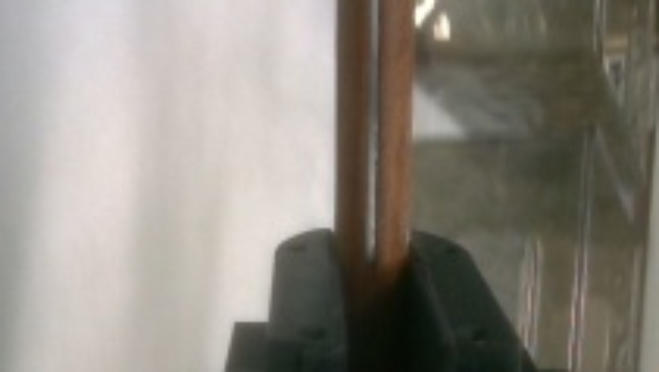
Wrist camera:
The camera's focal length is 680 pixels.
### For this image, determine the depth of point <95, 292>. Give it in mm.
I'd say 135 millimeters.

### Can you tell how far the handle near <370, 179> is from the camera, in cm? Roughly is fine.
9 centimeters.

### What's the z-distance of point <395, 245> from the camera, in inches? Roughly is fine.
4 inches.

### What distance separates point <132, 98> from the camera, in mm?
Estimated at 145 millimeters.

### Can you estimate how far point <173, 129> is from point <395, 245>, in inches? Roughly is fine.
Looks like 3 inches.

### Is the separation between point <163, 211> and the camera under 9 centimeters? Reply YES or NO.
NO

